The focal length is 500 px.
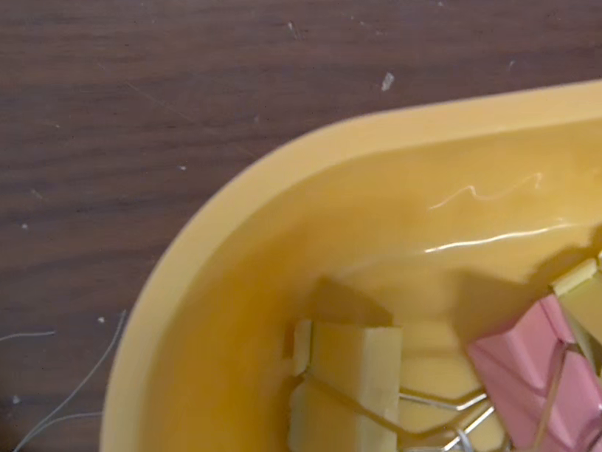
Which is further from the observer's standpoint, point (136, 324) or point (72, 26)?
point (72, 26)

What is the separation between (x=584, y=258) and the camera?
0.432 ft

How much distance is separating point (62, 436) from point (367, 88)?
0.402 feet

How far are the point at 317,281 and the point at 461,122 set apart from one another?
72 mm

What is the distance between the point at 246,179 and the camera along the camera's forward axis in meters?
0.080

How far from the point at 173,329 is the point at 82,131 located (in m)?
0.090

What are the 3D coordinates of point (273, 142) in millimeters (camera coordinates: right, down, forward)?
(-6, -22, 147)

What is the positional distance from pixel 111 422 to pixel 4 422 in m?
0.088

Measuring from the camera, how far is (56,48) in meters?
0.156

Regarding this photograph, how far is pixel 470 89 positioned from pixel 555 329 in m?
0.069

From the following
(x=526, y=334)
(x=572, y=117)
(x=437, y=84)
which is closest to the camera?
(x=572, y=117)

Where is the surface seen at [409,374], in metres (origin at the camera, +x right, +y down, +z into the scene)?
(0.031, 0.040, 0.136)

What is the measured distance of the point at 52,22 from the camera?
15.7 centimetres

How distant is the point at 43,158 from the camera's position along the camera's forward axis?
154 mm

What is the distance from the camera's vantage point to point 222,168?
0.485ft

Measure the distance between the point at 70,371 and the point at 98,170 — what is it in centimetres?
5.1

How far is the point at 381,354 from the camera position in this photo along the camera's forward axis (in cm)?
12.8

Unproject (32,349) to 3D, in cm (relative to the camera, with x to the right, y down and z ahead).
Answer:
(-7.0, 3.2, 15.1)

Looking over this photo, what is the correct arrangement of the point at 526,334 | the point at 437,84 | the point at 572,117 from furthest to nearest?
the point at 437,84 > the point at 526,334 > the point at 572,117

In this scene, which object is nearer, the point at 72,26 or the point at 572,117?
the point at 572,117

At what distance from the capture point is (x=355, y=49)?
0.146 meters

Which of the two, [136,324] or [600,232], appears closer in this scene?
[136,324]

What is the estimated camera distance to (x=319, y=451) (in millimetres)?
129
